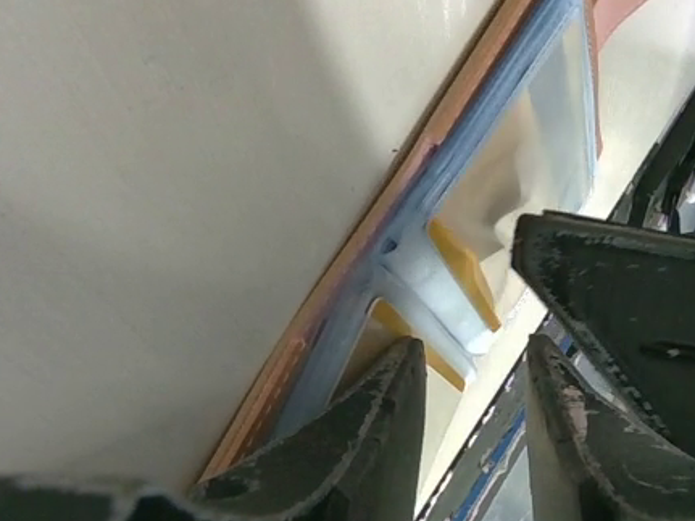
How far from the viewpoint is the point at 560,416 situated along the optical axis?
8.8 cm

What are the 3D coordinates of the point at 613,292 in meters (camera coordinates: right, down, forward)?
(0.056, 0.007, 0.141)

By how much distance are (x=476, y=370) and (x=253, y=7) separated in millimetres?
171

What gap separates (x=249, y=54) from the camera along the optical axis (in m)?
0.085

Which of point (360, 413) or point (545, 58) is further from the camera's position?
point (545, 58)

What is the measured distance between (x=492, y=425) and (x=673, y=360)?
0.173 metres

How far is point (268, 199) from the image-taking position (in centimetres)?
10.1

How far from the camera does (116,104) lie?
0.244 feet

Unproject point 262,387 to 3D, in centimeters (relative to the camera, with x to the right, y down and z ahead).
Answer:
(-1.4, 2.1, 12.0)

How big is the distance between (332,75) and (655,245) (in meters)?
0.080

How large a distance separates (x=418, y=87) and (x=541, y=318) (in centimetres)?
19.0

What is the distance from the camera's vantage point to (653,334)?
0.139 meters

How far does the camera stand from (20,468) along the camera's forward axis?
0.287 feet

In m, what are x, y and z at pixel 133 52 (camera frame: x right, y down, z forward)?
(-0.021, -0.020, 0.073)

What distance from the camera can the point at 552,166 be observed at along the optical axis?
0.179 meters

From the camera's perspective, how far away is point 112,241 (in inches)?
3.23

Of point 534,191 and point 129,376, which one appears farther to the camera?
point 534,191

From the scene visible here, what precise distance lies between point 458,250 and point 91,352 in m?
0.085

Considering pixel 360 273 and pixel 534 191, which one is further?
pixel 534 191

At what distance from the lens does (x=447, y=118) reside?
4.98 inches

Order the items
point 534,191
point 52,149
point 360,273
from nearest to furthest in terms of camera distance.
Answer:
point 52,149, point 360,273, point 534,191

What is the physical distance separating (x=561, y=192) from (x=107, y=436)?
144 millimetres

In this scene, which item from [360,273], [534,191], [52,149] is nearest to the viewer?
[52,149]
